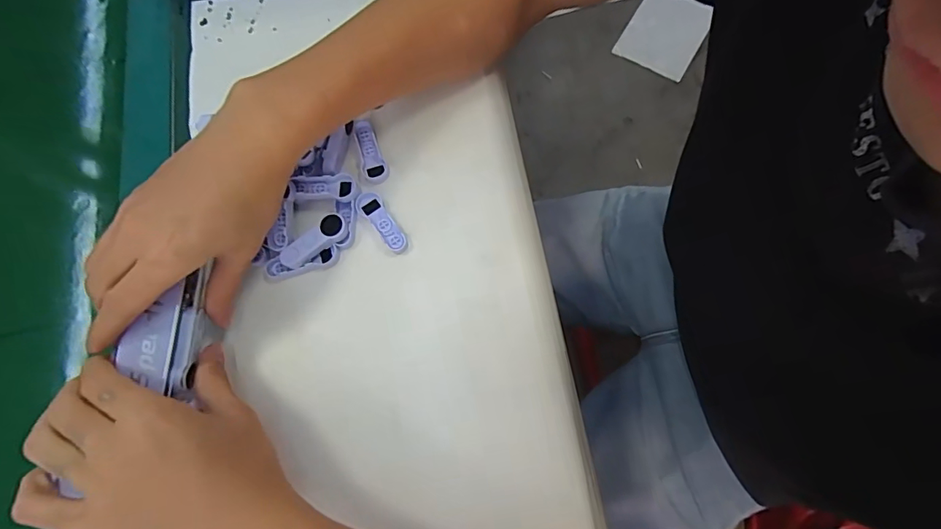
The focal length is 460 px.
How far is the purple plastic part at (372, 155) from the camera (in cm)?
34.1
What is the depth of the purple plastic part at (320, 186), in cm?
32.6
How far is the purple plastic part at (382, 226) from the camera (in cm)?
32.5
